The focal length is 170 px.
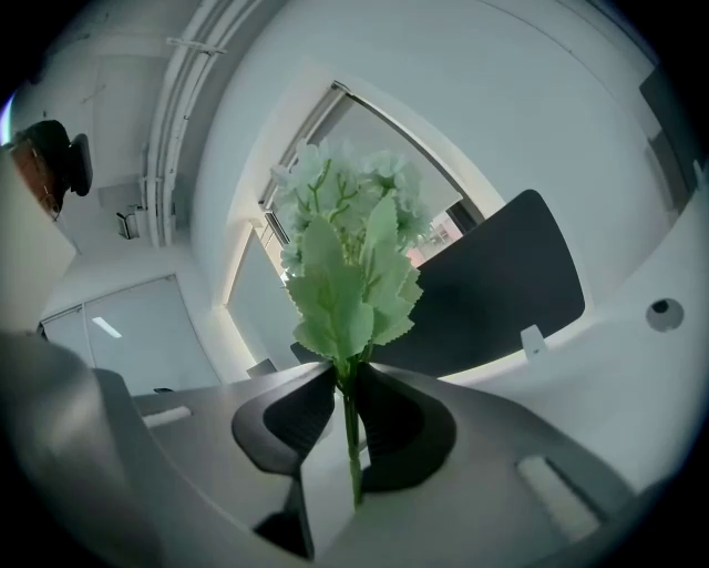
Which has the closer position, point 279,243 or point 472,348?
point 472,348

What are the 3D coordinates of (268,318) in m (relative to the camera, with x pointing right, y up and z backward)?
(-0.565, -0.263, -1.072)

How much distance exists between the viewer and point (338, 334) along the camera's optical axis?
0.300 ft

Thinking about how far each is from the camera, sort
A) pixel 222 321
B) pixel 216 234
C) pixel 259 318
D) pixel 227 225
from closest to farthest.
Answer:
1. pixel 227 225
2. pixel 216 234
3. pixel 259 318
4. pixel 222 321

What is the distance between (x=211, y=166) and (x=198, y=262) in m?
1.098

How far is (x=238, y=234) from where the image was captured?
3.098 feet

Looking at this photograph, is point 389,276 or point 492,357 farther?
point 492,357

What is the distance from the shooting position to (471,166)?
9.94 inches

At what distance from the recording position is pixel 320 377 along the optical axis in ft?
0.271

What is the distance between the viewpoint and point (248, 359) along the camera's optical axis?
1549 millimetres

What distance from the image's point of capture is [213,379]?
1238 millimetres

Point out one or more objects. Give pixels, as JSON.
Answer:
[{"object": "stem", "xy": [351, 427]}]

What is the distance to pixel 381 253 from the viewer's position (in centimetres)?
9.3

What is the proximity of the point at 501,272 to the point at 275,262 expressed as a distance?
0.959 m

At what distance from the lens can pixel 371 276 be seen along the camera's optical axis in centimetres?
9.4

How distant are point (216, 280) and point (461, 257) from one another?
1586 millimetres

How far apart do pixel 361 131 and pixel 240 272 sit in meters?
1.205

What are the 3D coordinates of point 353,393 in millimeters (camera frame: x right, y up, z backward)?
(2, -73, -97)
